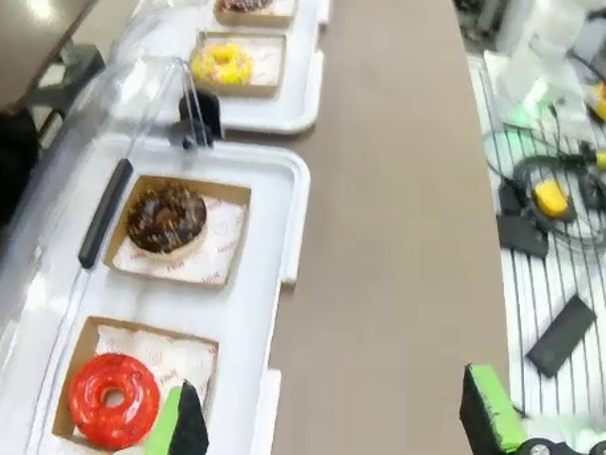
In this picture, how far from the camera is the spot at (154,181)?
Approximately 547 millimeters

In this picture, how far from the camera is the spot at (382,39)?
Approximately 792 millimeters

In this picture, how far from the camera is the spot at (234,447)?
Approximately 414 millimeters

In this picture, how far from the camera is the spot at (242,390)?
Approximately 445 millimeters

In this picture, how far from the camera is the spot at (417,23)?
Approximately 833 millimeters

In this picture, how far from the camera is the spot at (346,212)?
Approximately 578 millimeters

